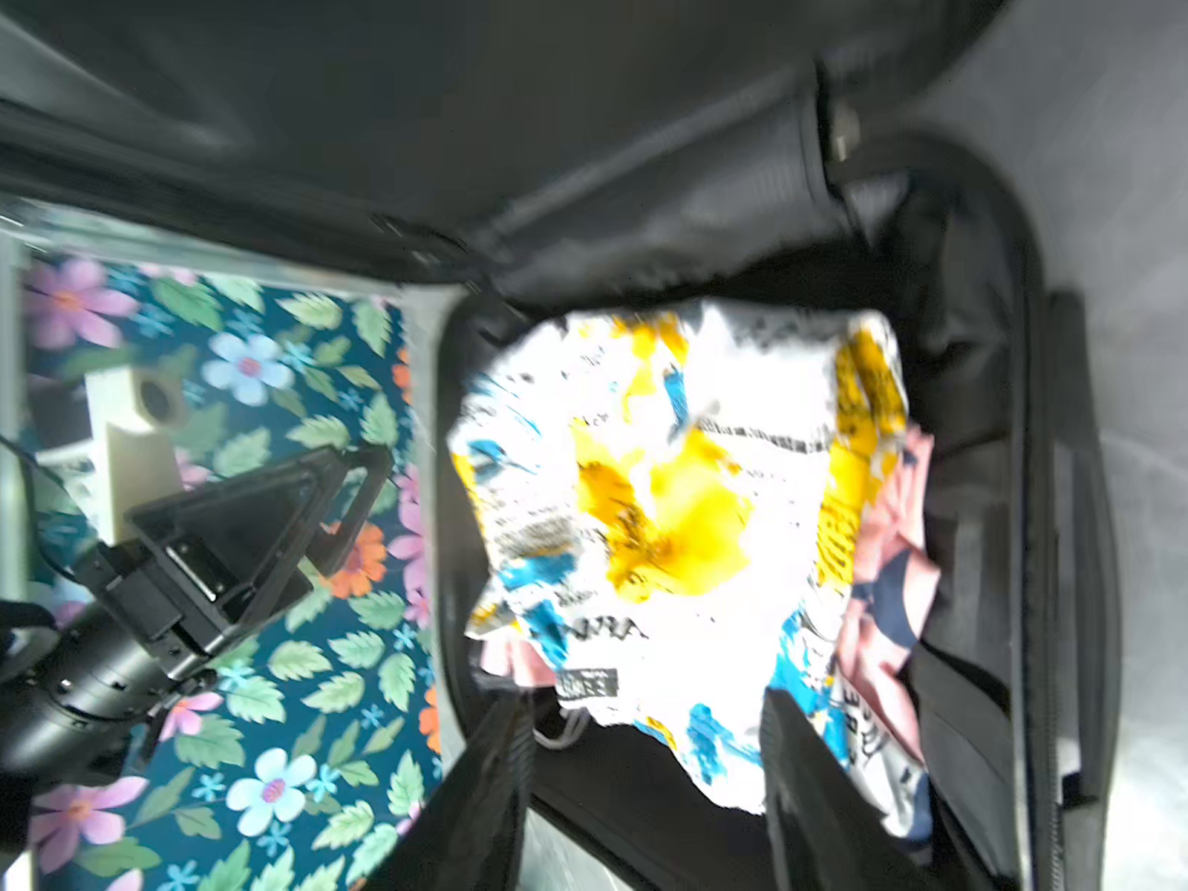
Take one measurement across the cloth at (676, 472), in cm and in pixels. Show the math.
Real span ~ 22.5 cm
Edges: (656, 738), (690, 303)
Span in the image = sqrt((690 - 656)**2 + (738 - 303)**2) = 436 px
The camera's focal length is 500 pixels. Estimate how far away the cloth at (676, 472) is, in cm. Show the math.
Distance from the camera = focal length * real span / span in the image = 500 * 22.5 / 436 = 25.8 cm
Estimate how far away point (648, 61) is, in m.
0.185
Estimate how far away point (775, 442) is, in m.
0.207
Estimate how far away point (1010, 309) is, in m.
0.148
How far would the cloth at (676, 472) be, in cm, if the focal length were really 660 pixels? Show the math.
Distance from the camera = focal length * real span / span in the image = 660 * 22.5 / 436 = 34.1 cm
